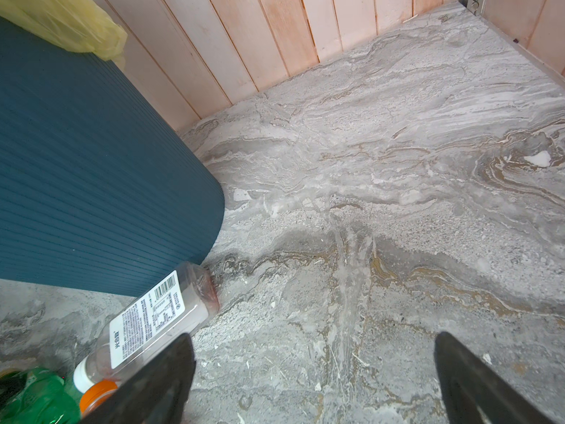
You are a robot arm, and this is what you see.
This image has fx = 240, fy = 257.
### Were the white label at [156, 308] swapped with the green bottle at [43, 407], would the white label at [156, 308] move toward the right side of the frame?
no

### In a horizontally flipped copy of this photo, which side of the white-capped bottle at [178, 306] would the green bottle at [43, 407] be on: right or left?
right

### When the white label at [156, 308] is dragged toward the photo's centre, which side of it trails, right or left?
left

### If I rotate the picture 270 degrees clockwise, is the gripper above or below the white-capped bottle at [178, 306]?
above

